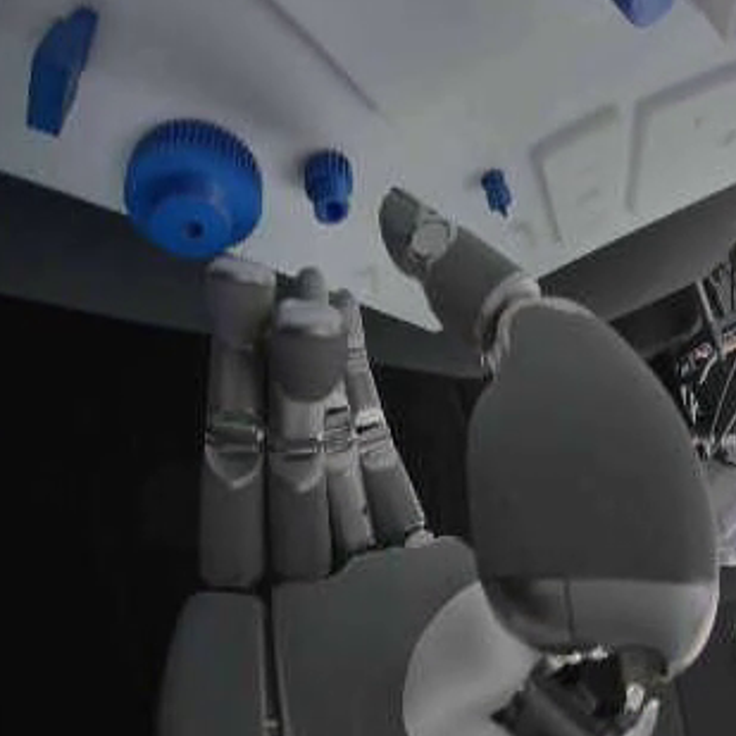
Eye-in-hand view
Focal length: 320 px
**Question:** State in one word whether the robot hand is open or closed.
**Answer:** Open

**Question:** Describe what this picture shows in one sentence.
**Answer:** A gray robotic hand with several fingers and a thumb reaches toward a white surface with blue gears and other small blue parts on it.

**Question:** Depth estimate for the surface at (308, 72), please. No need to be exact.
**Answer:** Around 4 inches.

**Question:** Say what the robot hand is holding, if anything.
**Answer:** Nothing

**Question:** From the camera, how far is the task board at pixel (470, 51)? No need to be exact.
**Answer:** The depth is 3 inches.

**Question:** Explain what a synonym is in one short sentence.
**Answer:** A synonym is a word that means the same or nearly the same as another word.

